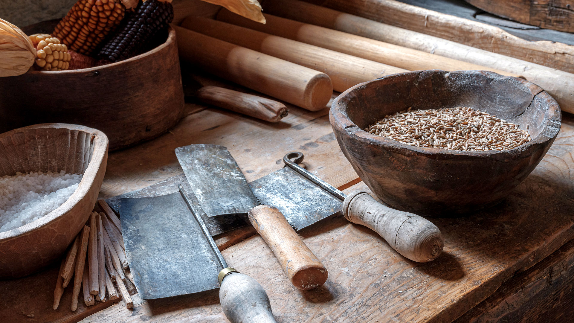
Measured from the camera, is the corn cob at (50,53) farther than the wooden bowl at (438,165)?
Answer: Yes.
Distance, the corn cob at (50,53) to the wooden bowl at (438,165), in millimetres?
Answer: About 516 millimetres.
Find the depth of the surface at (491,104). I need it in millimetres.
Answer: About 776 millimetres.
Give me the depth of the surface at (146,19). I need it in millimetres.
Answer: About 905 millimetres.
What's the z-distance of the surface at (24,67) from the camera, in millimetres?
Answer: About 767 millimetres.
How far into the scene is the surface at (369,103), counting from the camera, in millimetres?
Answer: About 773 millimetres.
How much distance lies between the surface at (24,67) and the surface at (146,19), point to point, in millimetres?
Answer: About 203 millimetres.
